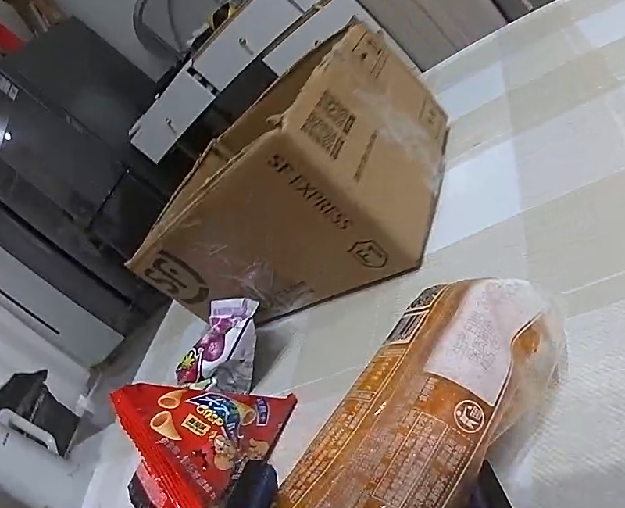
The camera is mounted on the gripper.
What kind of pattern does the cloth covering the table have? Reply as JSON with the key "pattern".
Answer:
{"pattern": "checked"}
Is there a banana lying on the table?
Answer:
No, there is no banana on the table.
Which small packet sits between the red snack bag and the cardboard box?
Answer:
The white and purple packet
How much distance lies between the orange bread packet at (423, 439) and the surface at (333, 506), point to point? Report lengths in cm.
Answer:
Roughly 2.6 centimetres
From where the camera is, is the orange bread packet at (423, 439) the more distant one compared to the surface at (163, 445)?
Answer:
No
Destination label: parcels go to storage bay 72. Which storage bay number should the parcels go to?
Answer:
The parcels should go to storage bay 72.
